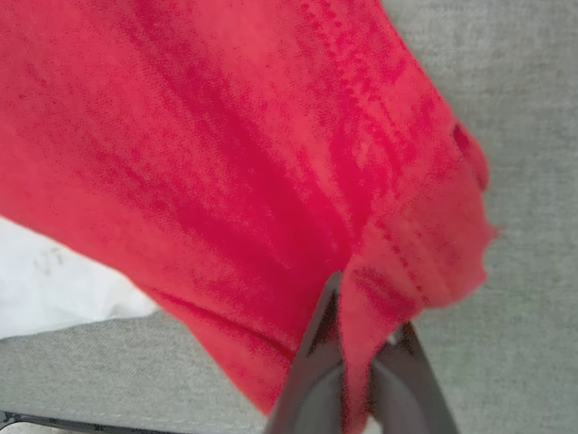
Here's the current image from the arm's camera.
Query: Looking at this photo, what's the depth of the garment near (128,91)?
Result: 12.9 centimetres
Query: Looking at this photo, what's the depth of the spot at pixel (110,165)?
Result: 13.2 centimetres
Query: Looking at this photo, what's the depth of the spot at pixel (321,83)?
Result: 11.9 centimetres
